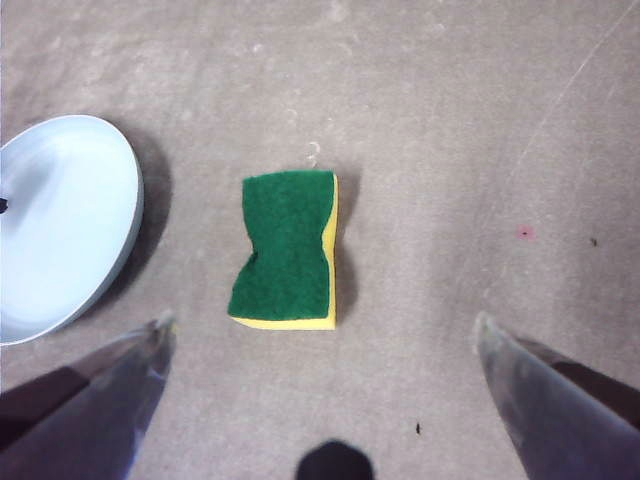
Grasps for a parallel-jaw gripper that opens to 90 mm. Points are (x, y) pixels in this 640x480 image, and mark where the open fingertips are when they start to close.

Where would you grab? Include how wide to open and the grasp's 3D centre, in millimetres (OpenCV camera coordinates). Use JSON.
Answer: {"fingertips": [[244, 258], [350, 253]], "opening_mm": 78, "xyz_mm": [-22, 12, 308]}

